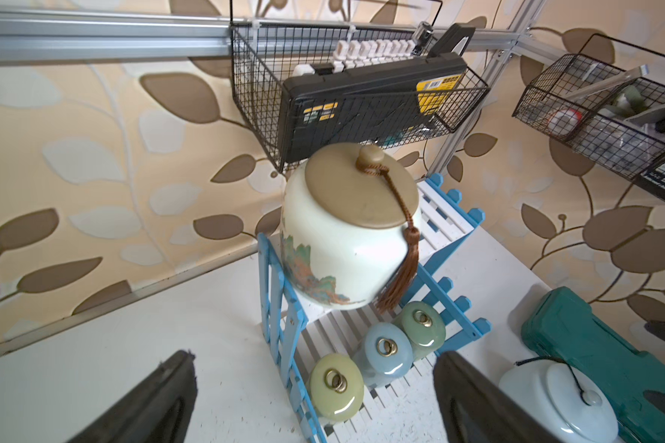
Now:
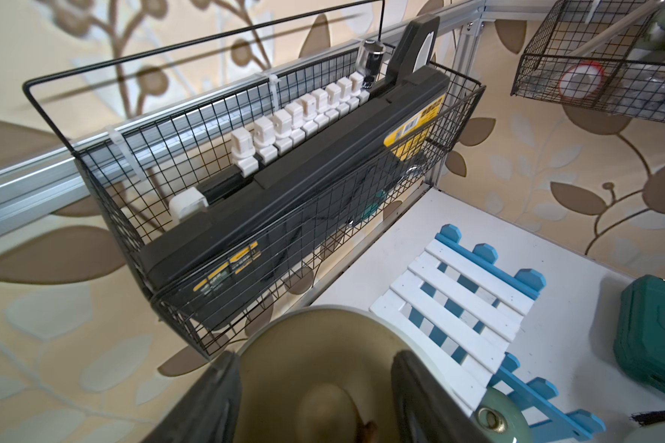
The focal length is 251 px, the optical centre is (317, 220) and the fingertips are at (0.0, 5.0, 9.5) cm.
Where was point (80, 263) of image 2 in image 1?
[189, 105]
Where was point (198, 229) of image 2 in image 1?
[315, 80]
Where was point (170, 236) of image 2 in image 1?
[301, 78]
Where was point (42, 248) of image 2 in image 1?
[176, 82]
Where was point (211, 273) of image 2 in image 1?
[314, 107]
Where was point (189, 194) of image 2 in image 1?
[306, 66]
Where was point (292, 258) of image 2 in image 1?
[341, 135]
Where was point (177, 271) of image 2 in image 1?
[304, 93]
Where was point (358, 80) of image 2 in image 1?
[411, 46]
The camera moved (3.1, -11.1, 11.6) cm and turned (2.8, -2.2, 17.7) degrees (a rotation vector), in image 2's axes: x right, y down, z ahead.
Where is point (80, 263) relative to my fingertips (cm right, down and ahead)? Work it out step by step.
Same point in image 1: (189, 105)
Lens distortion: small, but non-square pixels can throw off triangulation
Depth by eye ≈ 24.0 cm
Right of the camera ≈ -22.7 cm
Down from the camera ≈ 3.9 cm
From the fingertips = (right, down, depth) - fingertips = (-22.7, 3.9, 24.0) - (0.0, 5.0, 9.5) = (-22.7, -1.1, 14.5) cm
Would closing now pinch that exact spot? no
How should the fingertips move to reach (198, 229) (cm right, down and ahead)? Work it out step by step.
Same point in image 1: (315, 80)
Lens distortion: small, but non-square pixels can throw off triangulation
Depth by eye ≈ 12.6 cm
Right of the camera = (x - centre x) × depth / focal length = (198 - 317) × 12.6 / 251 = -6.0 cm
Down from the camera = (y - centre y) × depth / focal length = (229 - 220) × 12.6 / 251 = 0.5 cm
From the fingertips = (right, down, depth) - fingertips = (-6.0, 0.5, 12.6) - (0.0, 5.0, 9.5) = (-6.0, -4.5, 3.1) cm
Would closing now pinch that exact spot? no
